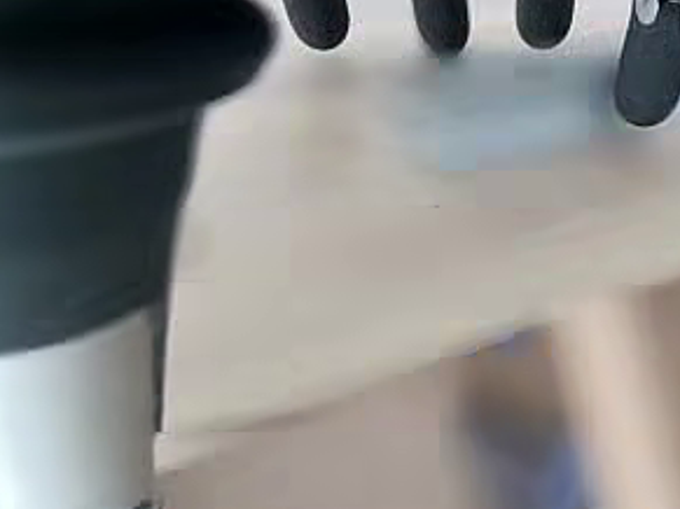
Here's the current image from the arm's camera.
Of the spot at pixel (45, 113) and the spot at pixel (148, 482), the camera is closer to the spot at pixel (45, 113).
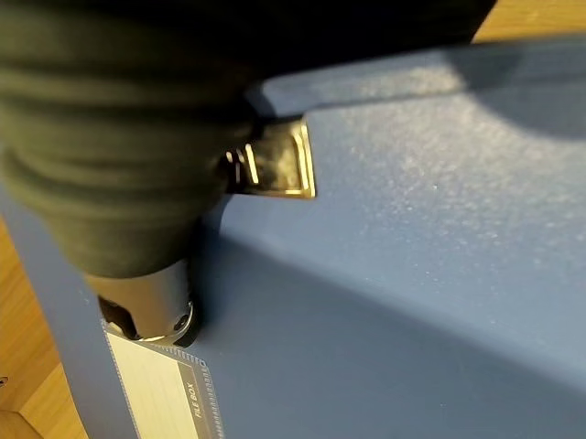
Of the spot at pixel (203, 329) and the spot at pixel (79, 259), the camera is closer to the spot at pixel (79, 259).
